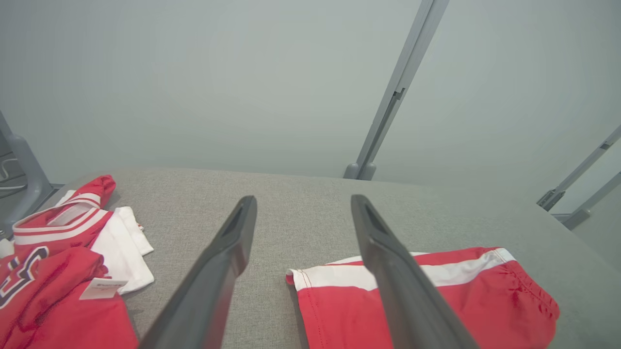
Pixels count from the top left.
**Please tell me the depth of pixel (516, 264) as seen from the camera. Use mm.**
304

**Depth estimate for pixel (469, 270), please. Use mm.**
317

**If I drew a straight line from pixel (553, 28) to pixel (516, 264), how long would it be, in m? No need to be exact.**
0.72

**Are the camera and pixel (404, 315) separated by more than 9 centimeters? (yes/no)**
No.

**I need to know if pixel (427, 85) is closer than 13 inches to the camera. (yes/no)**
No.

